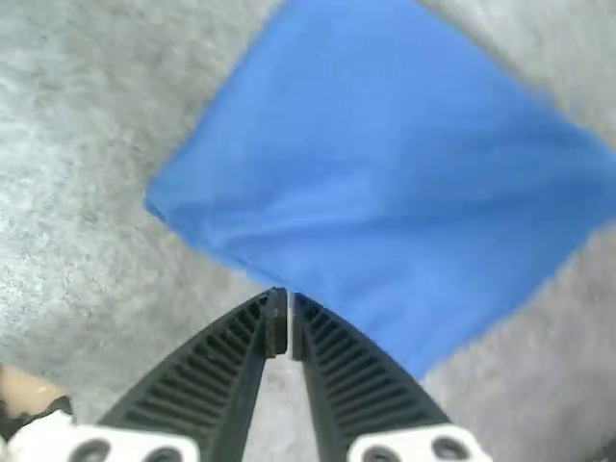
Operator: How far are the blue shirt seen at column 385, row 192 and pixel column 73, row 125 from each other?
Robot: 0.154 m
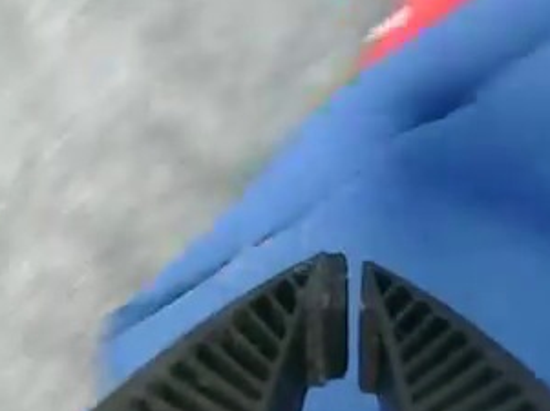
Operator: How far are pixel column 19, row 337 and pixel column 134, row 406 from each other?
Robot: 0.131 m
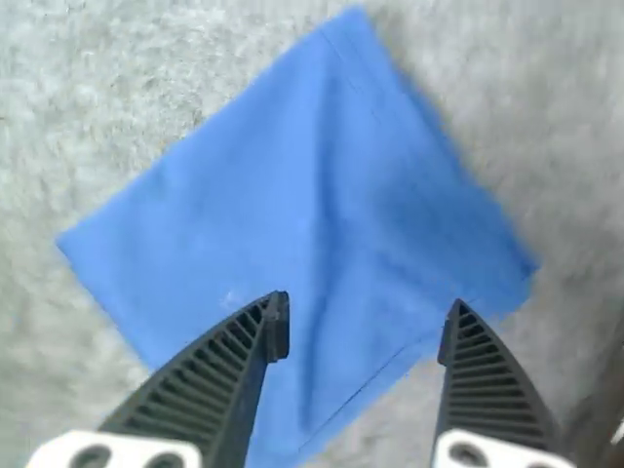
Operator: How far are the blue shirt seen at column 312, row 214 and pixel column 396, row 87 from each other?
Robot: 0.073 m
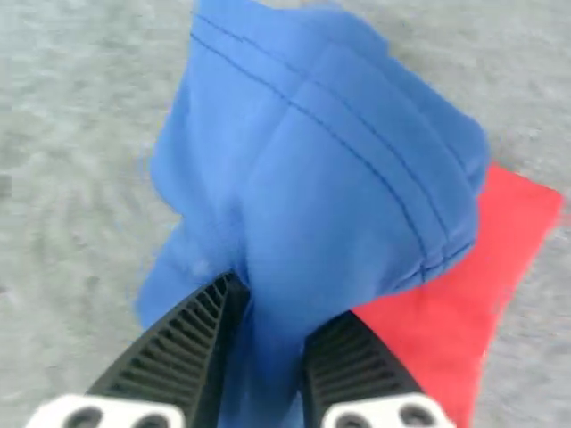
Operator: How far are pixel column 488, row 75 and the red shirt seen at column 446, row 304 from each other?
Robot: 0.195 m
